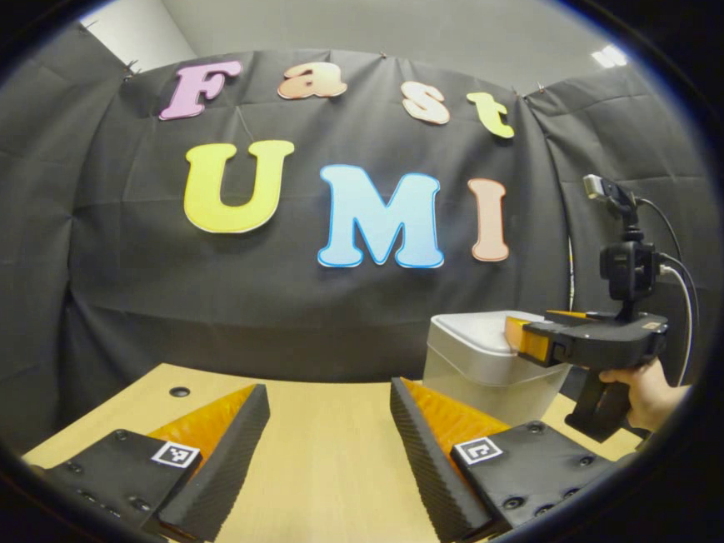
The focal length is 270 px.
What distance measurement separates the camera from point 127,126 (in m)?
0.522

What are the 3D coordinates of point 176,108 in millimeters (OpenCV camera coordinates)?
(-606, -650, 583)

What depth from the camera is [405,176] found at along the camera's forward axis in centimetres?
74.8

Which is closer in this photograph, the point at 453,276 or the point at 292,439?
the point at 292,439

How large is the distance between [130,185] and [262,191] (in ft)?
1.507

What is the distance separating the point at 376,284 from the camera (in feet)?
2.430

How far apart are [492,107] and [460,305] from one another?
3.047 feet

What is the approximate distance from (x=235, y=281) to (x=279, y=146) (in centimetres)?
46.3

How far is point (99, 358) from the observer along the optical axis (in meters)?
0.552

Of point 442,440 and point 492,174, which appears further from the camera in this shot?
point 492,174

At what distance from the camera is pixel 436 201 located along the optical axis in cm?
77.6

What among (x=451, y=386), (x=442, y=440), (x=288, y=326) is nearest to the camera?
(x=442, y=440)

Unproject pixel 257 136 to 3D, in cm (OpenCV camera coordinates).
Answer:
(-30.1, -47.1, 66.8)

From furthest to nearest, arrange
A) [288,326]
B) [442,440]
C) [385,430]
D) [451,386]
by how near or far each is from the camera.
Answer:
[288,326]
[385,430]
[451,386]
[442,440]

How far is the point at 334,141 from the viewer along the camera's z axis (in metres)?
0.715

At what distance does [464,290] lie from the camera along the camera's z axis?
0.796 m

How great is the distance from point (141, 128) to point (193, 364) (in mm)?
941

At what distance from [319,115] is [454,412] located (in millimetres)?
886

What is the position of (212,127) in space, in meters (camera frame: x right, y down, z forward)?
(-0.445, -0.523, 0.624)

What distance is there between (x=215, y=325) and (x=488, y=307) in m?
0.859

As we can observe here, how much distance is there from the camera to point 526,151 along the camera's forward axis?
0.849 metres

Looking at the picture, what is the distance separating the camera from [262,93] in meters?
0.651

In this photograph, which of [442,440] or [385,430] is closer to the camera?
[442,440]
